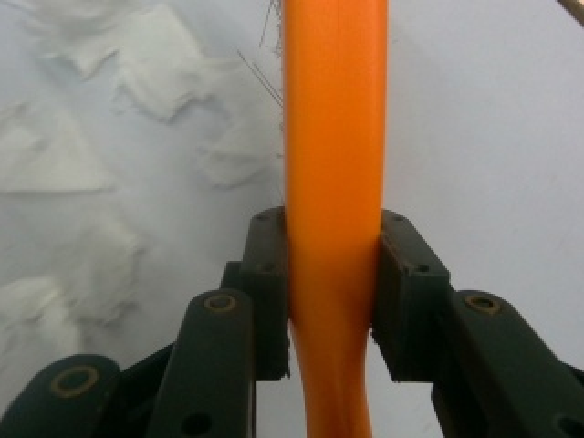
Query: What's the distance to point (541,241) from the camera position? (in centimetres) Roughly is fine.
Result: 20 centimetres.
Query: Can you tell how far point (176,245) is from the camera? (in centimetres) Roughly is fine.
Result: 18 centimetres.
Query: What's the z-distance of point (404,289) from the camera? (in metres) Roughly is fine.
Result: 0.08 metres.
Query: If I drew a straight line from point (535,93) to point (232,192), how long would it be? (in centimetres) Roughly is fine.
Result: 17 centimetres.
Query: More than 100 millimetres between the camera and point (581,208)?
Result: Yes.
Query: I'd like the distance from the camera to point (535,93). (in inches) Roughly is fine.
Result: 9 inches.
